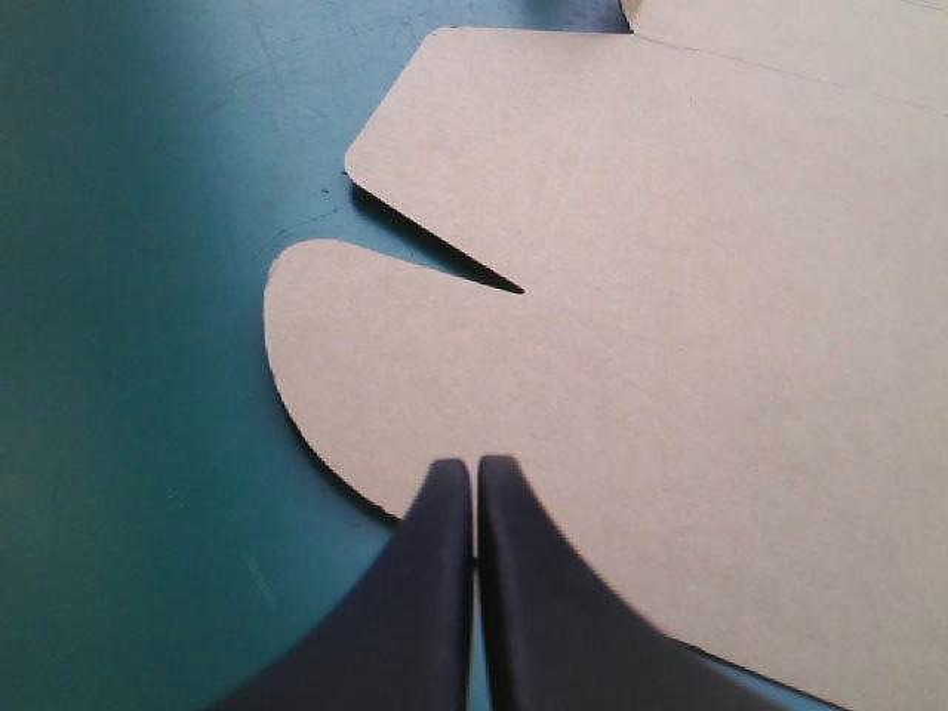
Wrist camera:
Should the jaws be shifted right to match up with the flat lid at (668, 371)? Yes.
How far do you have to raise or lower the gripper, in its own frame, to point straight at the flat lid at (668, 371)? Down: 3.1 centimeters.
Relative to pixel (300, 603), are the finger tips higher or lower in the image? Higher.
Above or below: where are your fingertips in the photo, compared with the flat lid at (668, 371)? Below.
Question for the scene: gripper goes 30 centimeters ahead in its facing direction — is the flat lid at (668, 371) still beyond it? No.
